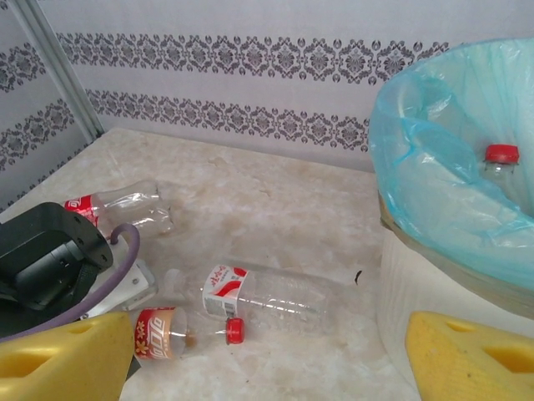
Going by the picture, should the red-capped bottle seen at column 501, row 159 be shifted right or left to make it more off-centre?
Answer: right
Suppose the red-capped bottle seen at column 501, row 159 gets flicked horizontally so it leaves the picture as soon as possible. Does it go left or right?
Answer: right
